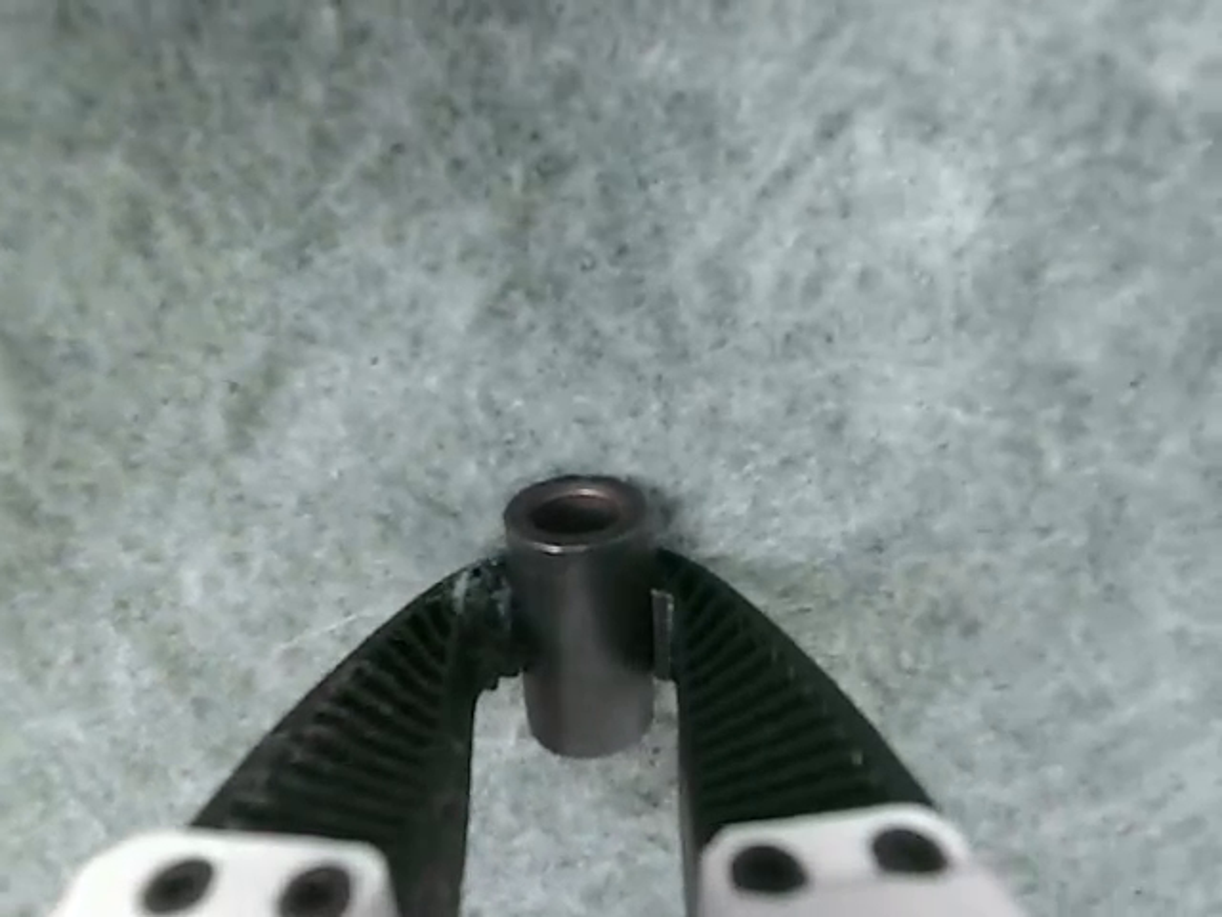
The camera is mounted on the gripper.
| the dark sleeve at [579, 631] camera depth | 10.7 cm |
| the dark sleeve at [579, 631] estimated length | 3.9 cm |
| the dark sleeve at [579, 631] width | 1.7 cm |
